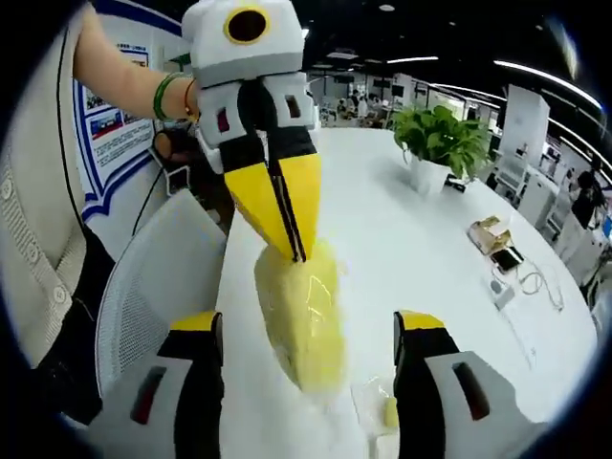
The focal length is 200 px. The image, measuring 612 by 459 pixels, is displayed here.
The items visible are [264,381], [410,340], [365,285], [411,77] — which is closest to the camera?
[410,340]

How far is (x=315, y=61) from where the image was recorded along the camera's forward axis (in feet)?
13.88

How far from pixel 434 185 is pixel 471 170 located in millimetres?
162

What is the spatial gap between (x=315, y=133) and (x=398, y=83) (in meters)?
6.01

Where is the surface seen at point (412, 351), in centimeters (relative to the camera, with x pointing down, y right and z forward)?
(5.2, 4.4, 6.4)

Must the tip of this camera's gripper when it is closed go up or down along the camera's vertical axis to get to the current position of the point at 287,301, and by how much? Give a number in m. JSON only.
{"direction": "up", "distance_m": 0.022}

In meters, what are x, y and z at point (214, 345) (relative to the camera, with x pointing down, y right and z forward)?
(0.055, -0.043, 0.074)

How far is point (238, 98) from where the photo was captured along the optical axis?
106mm

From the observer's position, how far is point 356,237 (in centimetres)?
47.0

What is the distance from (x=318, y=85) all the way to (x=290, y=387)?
6.32 m

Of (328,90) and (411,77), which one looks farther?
(328,90)

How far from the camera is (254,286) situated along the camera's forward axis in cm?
36.6

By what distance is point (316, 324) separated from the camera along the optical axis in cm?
8.4

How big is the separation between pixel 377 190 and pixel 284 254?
646 mm

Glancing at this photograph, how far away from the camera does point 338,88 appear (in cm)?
470.6

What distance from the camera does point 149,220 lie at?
291mm

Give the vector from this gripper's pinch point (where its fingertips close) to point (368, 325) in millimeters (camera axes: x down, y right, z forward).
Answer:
(108, 90, 166)

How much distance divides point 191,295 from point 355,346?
304 mm

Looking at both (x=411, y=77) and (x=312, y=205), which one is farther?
(x=411, y=77)

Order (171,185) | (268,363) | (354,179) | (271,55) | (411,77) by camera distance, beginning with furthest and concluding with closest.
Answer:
(411,77) → (171,185) → (354,179) → (268,363) → (271,55)

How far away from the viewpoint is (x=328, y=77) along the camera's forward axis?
4.63 metres

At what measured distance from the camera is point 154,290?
0.823 feet

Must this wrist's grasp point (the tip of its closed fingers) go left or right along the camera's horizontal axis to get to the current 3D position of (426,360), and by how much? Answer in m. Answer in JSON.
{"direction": "right", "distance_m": 0.036}

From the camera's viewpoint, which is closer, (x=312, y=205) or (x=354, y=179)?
(x=312, y=205)

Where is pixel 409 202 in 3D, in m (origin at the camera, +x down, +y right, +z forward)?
(-0.080, 0.337, 0.600)

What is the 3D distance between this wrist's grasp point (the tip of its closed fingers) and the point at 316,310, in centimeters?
4.6

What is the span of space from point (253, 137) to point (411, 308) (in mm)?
362
